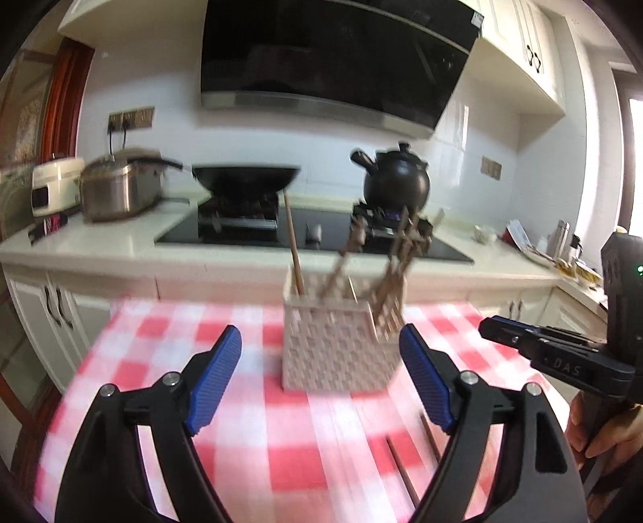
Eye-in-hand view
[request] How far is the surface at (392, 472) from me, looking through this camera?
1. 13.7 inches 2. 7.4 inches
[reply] 2
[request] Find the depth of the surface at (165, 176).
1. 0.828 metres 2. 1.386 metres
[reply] 1
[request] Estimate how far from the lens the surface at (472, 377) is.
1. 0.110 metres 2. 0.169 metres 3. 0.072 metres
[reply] 3
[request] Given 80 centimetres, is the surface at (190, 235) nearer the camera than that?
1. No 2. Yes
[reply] 2
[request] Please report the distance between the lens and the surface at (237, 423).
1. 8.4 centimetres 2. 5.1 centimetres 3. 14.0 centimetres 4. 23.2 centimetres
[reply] 4
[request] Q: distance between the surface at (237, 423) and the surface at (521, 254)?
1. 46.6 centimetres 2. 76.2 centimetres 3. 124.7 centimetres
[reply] 3
